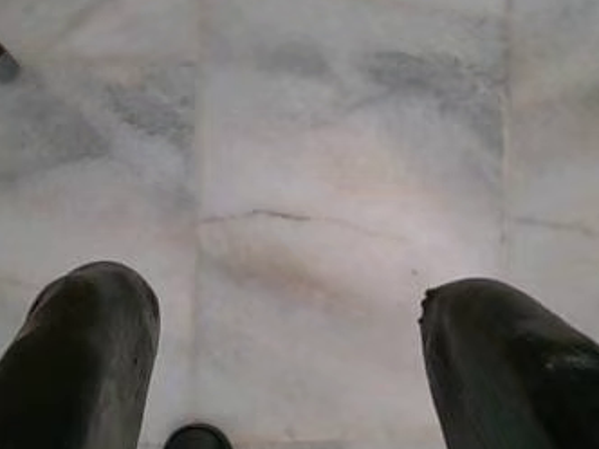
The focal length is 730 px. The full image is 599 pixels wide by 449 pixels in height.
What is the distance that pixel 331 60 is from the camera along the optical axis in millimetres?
698

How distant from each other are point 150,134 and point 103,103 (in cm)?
5.5

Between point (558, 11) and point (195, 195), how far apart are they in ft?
1.26

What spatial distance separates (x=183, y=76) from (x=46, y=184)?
0.17 m

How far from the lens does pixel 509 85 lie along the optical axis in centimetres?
70.1

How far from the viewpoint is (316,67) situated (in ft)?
2.29

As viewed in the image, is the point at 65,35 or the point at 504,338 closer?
the point at 504,338

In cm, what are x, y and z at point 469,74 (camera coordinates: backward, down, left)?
(-70.1, -13.9, -15.8)

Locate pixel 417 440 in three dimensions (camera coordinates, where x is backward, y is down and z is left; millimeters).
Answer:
(-647, 193, -104)

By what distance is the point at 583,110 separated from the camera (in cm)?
70.0

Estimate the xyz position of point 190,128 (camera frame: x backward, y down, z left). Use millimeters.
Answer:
(-685, -89, 104)

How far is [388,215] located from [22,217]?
342 mm

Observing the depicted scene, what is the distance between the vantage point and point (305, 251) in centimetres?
67.2

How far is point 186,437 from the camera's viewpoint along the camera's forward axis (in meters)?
0.63

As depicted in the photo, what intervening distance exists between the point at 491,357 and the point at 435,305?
0.02m

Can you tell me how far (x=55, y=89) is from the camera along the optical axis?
0.69m

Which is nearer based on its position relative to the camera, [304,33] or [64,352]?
[64,352]

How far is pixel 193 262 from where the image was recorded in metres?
0.67

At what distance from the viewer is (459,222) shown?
2.233ft

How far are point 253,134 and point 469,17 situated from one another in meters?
0.23

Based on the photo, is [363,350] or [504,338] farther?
[363,350]
